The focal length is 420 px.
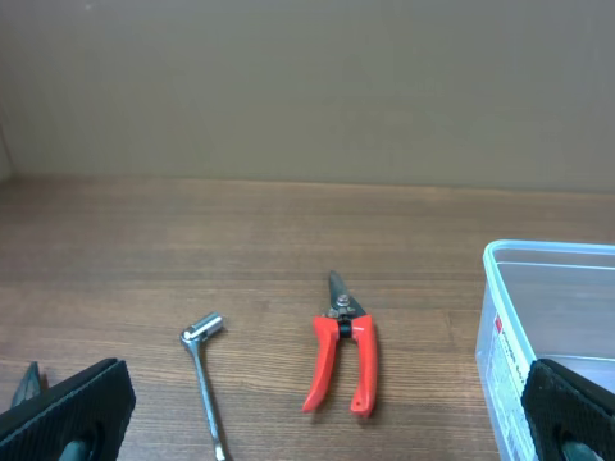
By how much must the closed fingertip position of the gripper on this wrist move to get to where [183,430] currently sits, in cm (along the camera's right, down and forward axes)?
(-8.4, 9.6, 17.8)

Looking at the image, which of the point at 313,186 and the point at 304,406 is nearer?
the point at 304,406

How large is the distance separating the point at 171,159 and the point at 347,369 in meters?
0.463

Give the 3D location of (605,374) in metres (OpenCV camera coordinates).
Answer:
(0.224, 0.108, 0.297)

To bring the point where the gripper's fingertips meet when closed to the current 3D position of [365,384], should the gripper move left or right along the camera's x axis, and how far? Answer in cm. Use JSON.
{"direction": "right", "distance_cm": 3.6}

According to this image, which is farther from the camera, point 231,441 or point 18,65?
point 18,65

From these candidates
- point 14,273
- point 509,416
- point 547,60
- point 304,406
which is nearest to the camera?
point 509,416

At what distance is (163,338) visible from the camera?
13.71 inches

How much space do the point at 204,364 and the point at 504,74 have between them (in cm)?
50.2

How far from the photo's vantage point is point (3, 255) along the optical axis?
467mm

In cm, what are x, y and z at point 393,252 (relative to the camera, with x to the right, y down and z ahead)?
(9.5, 2.5, 45.2)

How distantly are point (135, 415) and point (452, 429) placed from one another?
0.696ft

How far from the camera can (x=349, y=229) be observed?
1.642 ft

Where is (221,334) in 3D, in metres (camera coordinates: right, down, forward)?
(-0.072, 0.087, 0.351)

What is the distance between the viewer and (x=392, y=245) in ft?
1.537

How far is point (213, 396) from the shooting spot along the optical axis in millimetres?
296

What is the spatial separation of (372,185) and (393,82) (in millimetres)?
147

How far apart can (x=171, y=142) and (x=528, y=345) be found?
567mm

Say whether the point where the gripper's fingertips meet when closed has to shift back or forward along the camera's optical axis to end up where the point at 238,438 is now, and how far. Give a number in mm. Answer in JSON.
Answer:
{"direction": "forward", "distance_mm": 172}

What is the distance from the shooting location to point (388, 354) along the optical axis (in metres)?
0.325

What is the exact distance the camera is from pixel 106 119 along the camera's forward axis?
62.7cm

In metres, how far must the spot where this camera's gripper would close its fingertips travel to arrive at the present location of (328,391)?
0.218

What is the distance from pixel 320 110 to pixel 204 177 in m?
0.209

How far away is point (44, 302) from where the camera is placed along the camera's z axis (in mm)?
394

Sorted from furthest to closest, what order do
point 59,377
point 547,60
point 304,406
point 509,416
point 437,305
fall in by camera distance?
point 547,60 > point 437,305 > point 59,377 > point 304,406 > point 509,416

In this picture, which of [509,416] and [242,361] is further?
[242,361]

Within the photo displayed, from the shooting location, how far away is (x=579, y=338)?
31.6 centimetres
